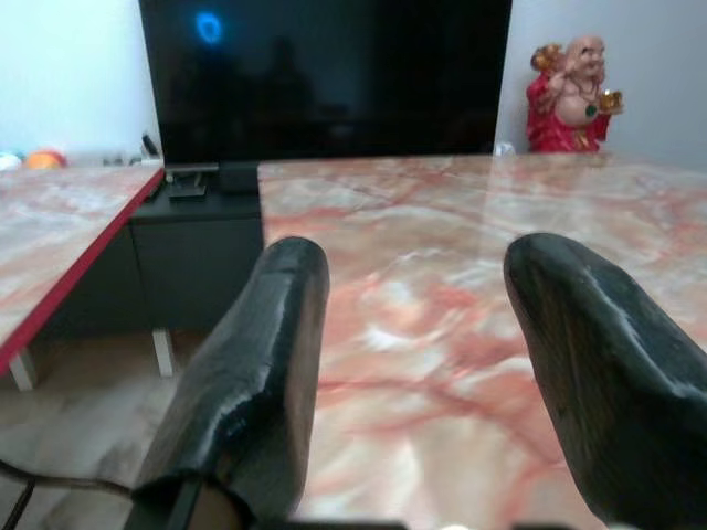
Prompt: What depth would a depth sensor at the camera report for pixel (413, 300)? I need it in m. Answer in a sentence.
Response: The photo places pixel (413, 300) at a depth of 0.375 m.

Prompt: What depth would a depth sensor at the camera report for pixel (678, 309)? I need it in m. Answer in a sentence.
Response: The photo places pixel (678, 309) at a depth of 0.366 m.

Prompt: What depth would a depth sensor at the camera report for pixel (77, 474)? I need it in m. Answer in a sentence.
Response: The photo places pixel (77, 474) at a depth of 1.021 m.

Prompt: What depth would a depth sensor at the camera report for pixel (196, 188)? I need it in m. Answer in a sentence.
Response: The photo places pixel (196, 188) at a depth of 1.205 m.

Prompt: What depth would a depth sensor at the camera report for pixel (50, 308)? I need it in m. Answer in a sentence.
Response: The photo places pixel (50, 308) at a depth of 0.379 m.

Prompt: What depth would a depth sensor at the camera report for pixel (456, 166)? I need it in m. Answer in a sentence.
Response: The photo places pixel (456, 166) at a depth of 0.880 m.

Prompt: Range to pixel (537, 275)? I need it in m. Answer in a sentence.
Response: The photo places pixel (537, 275) at a depth of 0.086 m.

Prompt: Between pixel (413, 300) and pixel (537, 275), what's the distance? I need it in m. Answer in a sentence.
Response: The direct distance between pixel (413, 300) and pixel (537, 275) works out to 0.292 m.

